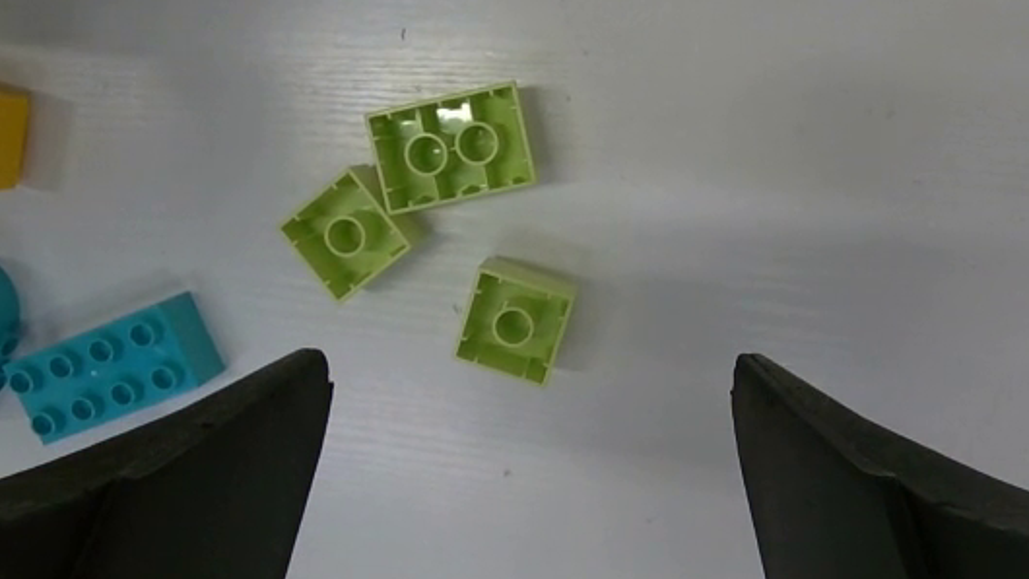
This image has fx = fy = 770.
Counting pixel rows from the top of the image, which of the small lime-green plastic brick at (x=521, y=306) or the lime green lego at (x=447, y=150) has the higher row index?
the small lime-green plastic brick

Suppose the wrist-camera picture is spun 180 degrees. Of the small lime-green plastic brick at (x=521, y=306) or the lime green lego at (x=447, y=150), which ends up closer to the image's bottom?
the lime green lego

